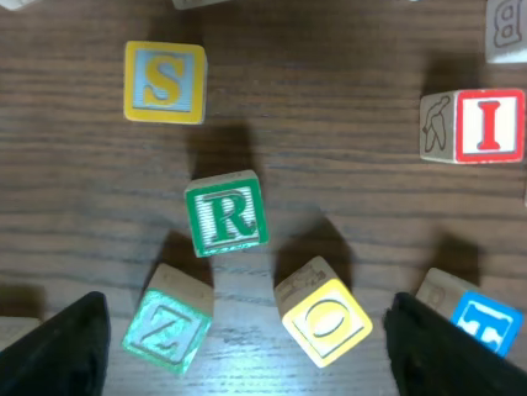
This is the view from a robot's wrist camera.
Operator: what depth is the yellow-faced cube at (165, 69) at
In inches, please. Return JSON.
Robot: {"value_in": 6.0}
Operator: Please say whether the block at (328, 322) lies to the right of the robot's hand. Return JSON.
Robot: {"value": true}
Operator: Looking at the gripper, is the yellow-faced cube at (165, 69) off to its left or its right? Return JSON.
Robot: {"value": "left"}
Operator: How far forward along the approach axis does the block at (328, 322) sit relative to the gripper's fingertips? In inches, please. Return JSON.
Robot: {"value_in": 2.1}
